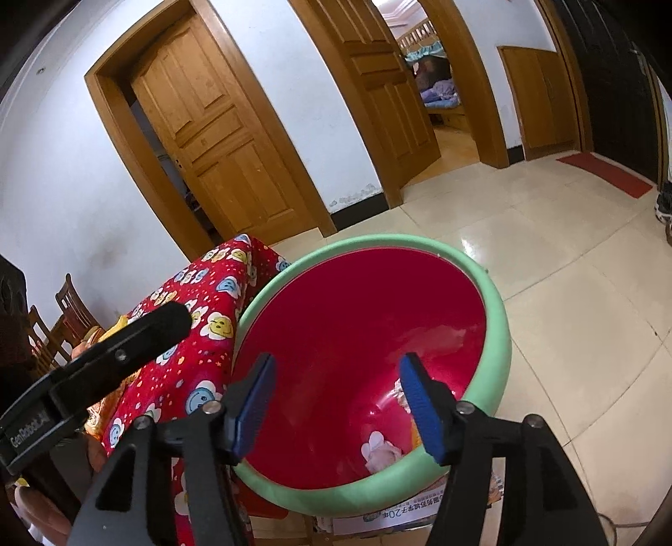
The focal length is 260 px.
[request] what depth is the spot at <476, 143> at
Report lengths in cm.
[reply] 152.8
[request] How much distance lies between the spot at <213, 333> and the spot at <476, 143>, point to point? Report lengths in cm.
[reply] 213.0
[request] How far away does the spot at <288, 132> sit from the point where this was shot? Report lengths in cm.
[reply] 118.4
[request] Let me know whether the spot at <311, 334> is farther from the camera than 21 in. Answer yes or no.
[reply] No
